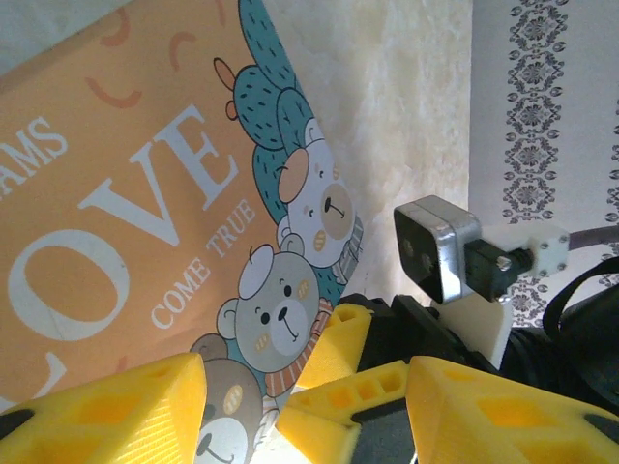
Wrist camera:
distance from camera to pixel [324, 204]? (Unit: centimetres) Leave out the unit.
15.3
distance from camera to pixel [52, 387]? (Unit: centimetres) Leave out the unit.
7.5
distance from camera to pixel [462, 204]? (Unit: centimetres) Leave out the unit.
55.7
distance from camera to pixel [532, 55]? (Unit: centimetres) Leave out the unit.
54.8
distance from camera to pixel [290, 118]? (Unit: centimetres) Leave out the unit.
13.2
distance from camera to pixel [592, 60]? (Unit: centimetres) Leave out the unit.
51.1
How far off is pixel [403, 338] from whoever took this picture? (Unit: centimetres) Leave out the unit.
20.9
